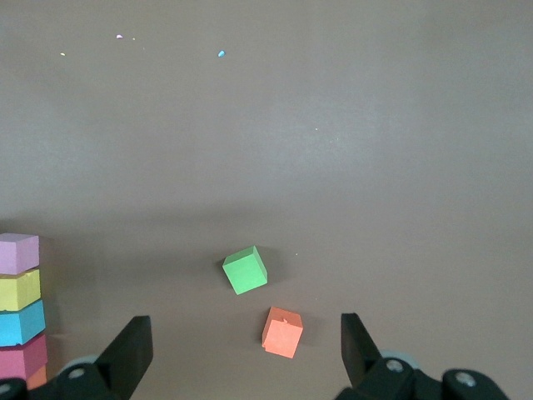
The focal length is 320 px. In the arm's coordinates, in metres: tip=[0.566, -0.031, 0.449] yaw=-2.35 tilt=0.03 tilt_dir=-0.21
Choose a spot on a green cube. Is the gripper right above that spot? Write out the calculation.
Green cube: at (245, 270)
Going straight down, the gripper lands at: (264, 211)
Error right in the image: about -0.035 m
Error up in the image: about -0.096 m
Image right, in the arm's axes = (cos(yaw), sin(yaw)) = (cos(-2.35), sin(-2.35)) = (-0.703, -0.711)
Image up, in the arm's axes = (-sin(yaw), cos(yaw)) = (0.711, -0.703)
Move = error right * image right + error up * image up = -0.035 * (-0.703, -0.711) + (-0.096) * (0.711, -0.703) = (-0.044, 0.092) m
Goal = tip + move = (0.566, -0.031) + (-0.044, 0.092) = (0.522, 0.061) m
Length of the move = sqrt((-0.044)^2 + 0.092^2) = 0.102 m
Lined up (within 0.02 m)? 0.102 >= 0.02, so no
